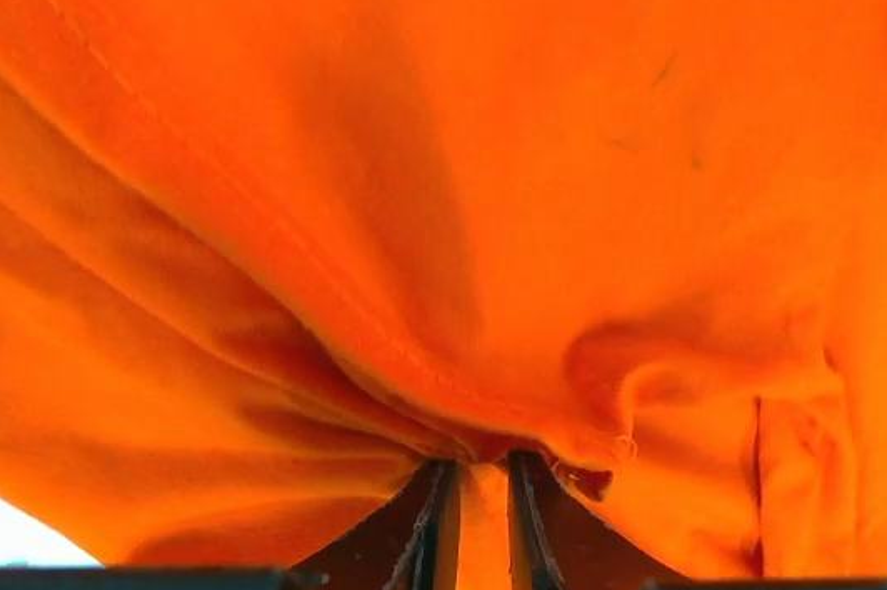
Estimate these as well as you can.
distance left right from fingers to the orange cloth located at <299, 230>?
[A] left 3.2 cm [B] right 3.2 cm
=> A
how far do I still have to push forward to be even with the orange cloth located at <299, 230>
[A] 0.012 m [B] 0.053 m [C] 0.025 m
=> A
